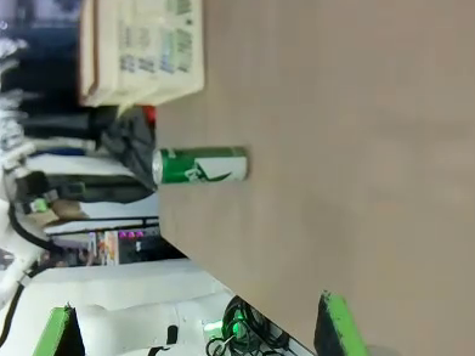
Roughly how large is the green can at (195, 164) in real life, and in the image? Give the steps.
Actual size ≈ 14.0 cm
Edges: (152, 166), (247, 163)
Apparent size = √((247 - 152)² + (166 - 163)²) = 95 px
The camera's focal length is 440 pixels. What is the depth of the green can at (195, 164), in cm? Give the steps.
Depth = focal length · actual size / apparent size = 440 · 14.0 / 95 = 64.8 cm
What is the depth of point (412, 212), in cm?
33.9
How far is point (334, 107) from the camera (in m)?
0.444
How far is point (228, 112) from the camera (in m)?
0.712
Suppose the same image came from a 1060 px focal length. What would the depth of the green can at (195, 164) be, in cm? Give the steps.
Depth = focal length · actual size / apparent size = 1060 · 14.0 / 95 = 156.2 cm
